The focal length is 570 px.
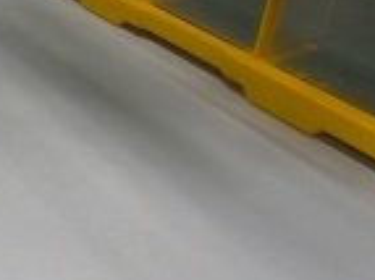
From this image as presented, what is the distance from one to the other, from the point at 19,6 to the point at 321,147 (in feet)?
0.91

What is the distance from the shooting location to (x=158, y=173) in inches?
11.80

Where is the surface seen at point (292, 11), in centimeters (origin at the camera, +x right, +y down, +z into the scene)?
(6.2, -7.8, 36.3)

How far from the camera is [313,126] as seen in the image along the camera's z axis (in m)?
0.36

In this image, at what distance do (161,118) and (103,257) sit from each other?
0.429ft

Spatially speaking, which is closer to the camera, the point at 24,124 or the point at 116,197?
the point at 116,197

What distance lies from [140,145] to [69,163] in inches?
1.82

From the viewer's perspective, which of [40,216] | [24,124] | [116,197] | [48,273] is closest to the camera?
[48,273]

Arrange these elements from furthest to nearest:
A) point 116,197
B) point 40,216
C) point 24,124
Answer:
point 24,124 > point 116,197 > point 40,216

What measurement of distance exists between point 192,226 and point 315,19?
159 millimetres

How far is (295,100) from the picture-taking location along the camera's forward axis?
0.36 m

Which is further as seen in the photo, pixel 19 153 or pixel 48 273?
pixel 19 153

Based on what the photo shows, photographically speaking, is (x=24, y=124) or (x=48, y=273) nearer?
(x=48, y=273)

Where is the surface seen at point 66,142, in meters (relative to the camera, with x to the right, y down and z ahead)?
(-0.067, 0.002, 0.310)

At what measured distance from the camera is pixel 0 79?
1.179 ft

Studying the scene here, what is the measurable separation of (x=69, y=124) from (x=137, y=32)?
0.16 m

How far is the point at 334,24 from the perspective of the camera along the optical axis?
34.6 cm

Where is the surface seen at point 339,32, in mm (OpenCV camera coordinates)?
(86, -61, 346)

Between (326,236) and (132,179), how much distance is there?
99 mm

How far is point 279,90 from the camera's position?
1.209 feet

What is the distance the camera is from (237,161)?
0.33m

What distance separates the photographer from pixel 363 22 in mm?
333

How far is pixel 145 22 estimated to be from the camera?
17.49 inches
